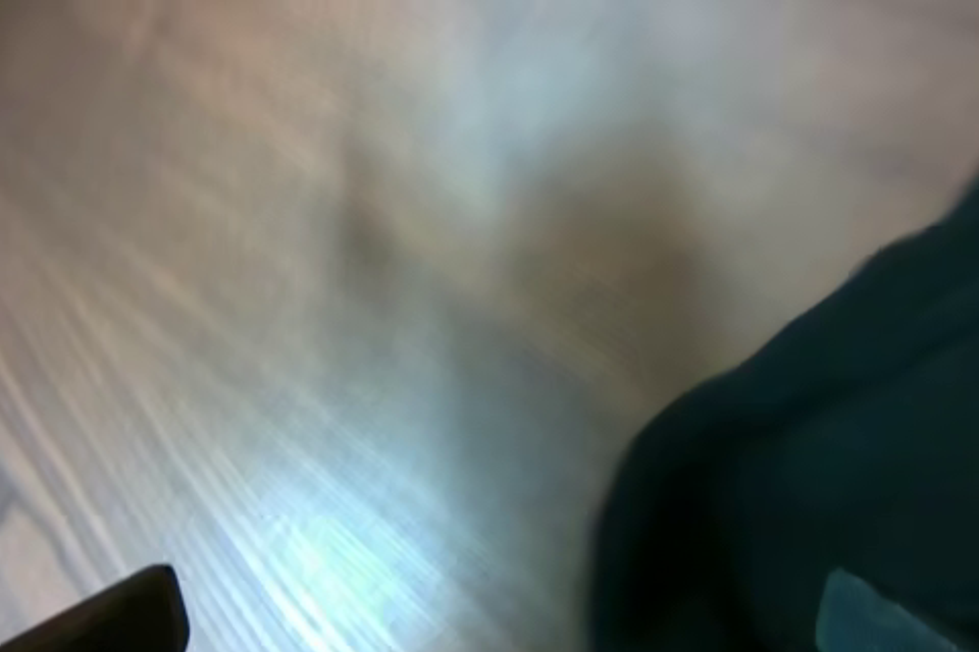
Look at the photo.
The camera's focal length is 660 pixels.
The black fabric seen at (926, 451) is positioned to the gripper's right.
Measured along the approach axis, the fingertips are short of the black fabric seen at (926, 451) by 0.08 meters.
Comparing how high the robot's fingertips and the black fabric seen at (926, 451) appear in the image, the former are lower.
